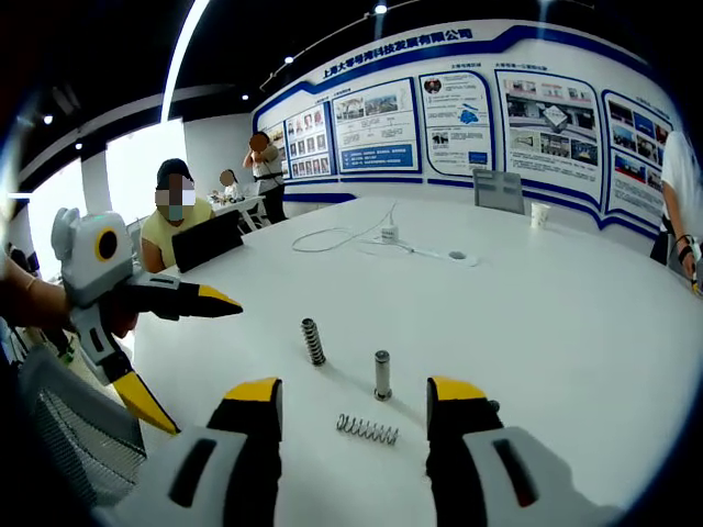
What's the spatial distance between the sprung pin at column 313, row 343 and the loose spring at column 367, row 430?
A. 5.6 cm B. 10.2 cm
B.
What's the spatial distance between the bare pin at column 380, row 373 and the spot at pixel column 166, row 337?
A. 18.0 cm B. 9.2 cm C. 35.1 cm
C.
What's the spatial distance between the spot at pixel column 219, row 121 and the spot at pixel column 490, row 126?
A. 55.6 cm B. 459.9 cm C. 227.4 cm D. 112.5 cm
B.
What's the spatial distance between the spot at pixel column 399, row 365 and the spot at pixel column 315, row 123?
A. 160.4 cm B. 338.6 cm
B.
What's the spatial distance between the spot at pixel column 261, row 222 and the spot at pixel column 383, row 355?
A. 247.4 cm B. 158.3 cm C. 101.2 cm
A.
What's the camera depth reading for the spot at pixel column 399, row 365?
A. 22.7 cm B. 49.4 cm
A.
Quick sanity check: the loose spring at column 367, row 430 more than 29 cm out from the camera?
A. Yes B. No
B.
